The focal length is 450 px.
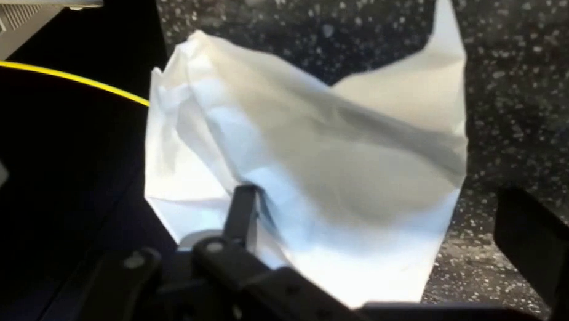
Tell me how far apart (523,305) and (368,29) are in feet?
0.525

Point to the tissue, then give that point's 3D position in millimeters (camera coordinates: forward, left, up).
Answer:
(339, 156), at (148, -18, 1)

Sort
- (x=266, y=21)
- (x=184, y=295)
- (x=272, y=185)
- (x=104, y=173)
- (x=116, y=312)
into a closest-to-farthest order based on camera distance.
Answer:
(x=116, y=312), (x=184, y=295), (x=266, y=21), (x=272, y=185), (x=104, y=173)

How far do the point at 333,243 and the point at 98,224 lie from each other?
53.6 centimetres

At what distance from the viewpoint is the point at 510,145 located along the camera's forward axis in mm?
141

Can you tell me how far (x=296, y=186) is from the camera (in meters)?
0.154

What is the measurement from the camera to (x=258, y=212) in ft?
0.526

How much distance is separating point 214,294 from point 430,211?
0.079 metres

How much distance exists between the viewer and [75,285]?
1.914 feet

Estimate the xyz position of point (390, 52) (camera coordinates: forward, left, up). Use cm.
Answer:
(12.8, -3.1, 3.1)

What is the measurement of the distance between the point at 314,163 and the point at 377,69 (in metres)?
0.037

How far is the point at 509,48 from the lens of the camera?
116 mm

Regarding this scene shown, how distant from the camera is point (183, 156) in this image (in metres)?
0.163

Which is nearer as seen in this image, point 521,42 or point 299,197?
point 521,42

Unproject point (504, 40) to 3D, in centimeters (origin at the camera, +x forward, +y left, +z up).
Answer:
(11.4, -5.7, 3.1)

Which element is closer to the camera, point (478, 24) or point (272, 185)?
point (478, 24)

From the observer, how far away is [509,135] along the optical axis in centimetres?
13.7

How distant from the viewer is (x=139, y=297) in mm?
98
